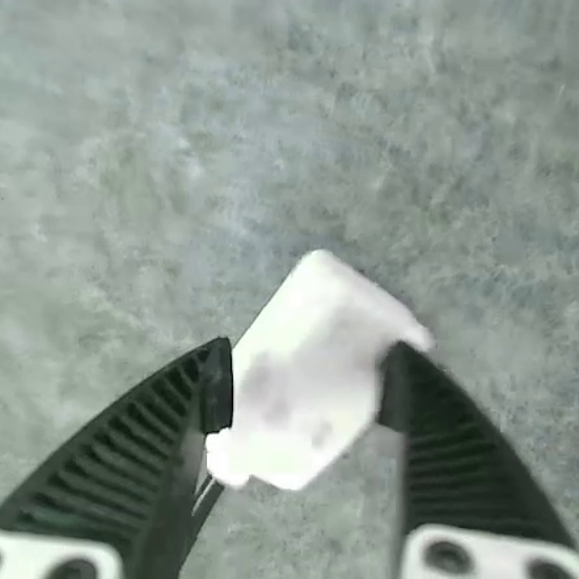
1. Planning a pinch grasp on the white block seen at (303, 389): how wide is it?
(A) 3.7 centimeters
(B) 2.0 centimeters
(A) 3.7 centimeters
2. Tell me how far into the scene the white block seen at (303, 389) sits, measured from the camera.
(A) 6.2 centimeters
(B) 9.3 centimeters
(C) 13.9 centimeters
(C) 13.9 centimeters
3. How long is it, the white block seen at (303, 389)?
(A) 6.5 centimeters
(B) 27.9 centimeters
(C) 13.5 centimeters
(A) 6.5 centimeters
